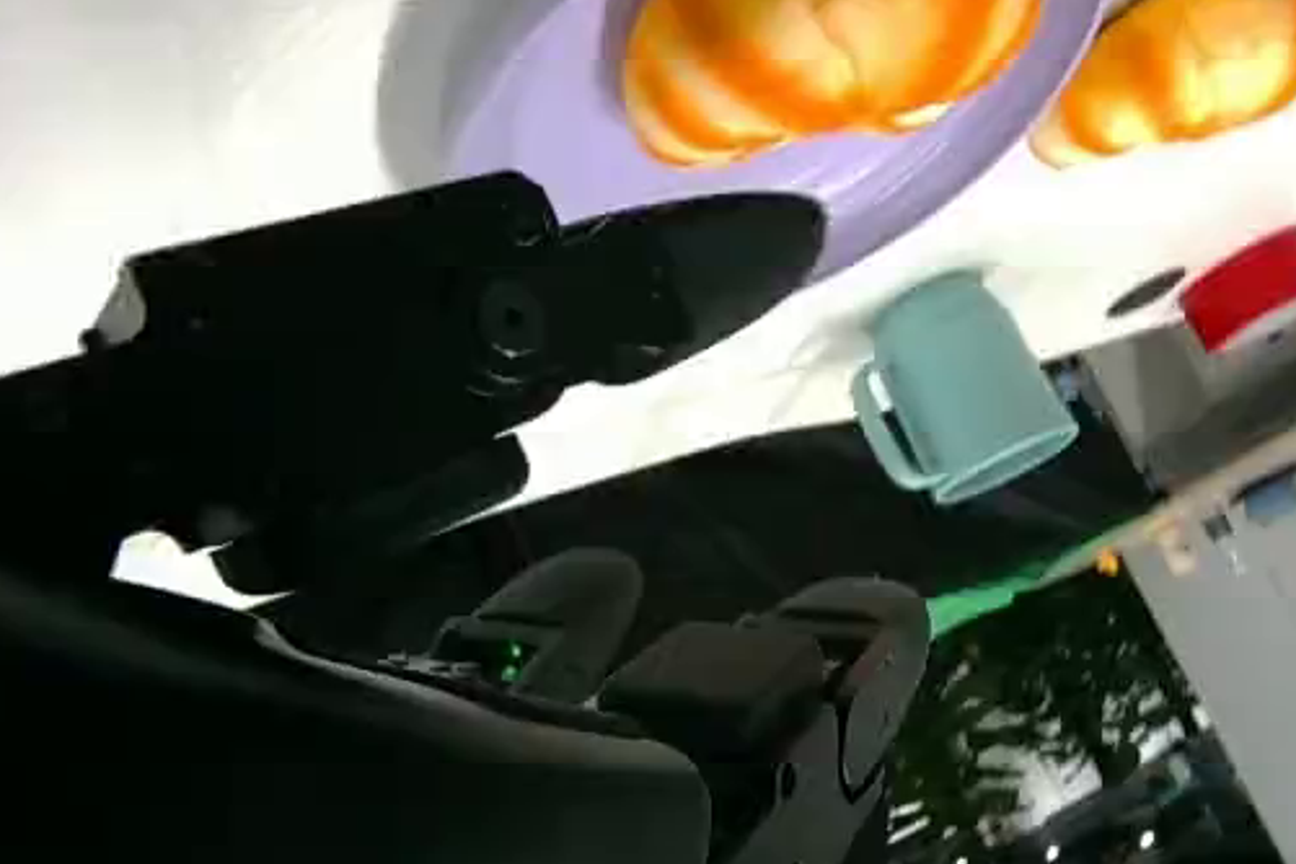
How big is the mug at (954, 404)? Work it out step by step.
Physical span: about 11.1 cm
Endpoints: (894, 304), (1003, 486)
Span in pixels = sqrt((1003 - 894)^2 + (486 - 304)^2) = 212 px
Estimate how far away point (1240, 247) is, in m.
0.668
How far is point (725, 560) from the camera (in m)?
0.931
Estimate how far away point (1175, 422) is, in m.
2.023
